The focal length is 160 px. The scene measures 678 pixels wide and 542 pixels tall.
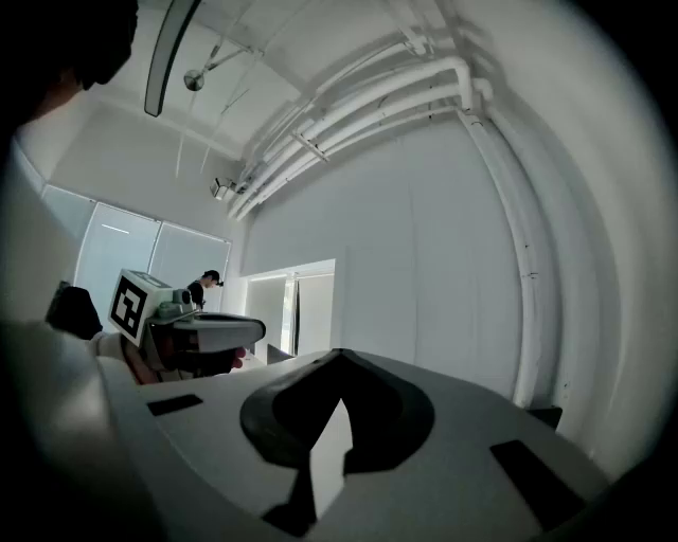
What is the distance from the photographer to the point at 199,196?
79.16 inches

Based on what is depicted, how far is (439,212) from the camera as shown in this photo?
782 mm

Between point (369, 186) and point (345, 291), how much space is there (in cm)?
79.8

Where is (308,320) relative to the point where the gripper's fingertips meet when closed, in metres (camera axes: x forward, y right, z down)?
(1.367, -0.304, 0.401)

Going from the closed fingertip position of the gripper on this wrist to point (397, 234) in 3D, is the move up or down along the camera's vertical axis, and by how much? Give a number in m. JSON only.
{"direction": "up", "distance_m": 0.282}

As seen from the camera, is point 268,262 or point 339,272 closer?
point 339,272

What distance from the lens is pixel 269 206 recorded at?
217.8 centimetres

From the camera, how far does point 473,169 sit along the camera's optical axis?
26.65 inches

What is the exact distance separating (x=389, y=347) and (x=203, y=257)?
2877mm

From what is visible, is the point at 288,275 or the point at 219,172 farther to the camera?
the point at 219,172

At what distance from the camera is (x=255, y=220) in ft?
7.980

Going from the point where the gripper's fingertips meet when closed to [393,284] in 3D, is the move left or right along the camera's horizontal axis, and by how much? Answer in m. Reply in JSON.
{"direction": "right", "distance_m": 0.301}

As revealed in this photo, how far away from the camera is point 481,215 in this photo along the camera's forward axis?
640 mm

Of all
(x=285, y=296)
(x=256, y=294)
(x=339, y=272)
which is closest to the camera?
(x=339, y=272)

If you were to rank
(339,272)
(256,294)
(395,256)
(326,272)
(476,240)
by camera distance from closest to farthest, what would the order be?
(476,240) → (395,256) → (339,272) → (326,272) → (256,294)

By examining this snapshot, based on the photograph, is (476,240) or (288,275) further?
(288,275)

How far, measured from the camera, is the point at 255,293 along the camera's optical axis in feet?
7.159

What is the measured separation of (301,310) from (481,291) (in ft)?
4.762

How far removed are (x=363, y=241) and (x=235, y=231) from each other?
2.437 metres

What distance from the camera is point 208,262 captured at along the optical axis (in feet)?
7.067

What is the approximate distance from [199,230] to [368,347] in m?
2.939

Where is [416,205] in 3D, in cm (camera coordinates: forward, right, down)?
(86.8, 45.1, -40.1)

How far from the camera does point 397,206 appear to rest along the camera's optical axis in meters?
0.946

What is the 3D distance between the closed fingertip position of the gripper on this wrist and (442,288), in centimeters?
79.5

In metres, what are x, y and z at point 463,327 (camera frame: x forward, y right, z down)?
(0.623, 0.570, 0.257)

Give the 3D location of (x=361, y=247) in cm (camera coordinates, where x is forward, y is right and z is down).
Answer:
(105.4, 13.5, -17.0)

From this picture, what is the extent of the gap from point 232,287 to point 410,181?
9.127 ft
